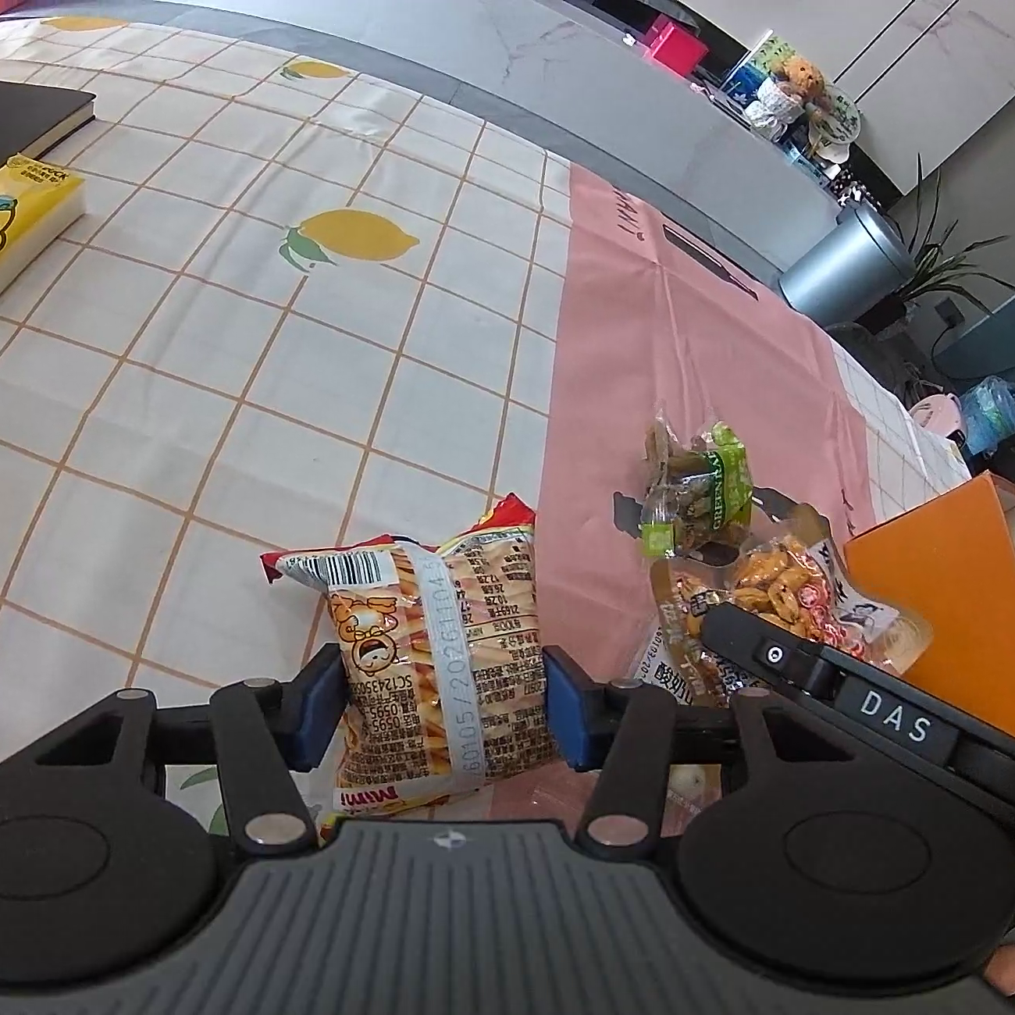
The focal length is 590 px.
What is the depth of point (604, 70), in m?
1.099
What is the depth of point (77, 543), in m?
0.154
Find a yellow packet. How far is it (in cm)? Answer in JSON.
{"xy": [6, 213], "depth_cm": 15.8}
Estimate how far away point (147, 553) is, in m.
0.163
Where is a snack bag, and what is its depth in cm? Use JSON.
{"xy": [439, 646], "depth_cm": 13.3}
